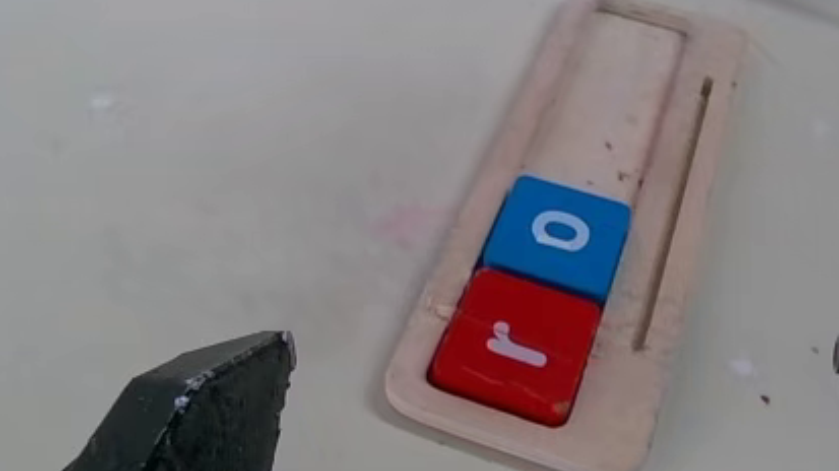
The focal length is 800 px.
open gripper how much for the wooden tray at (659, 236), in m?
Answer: 0.060 metres
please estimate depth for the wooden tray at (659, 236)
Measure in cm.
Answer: 20.3 centimetres
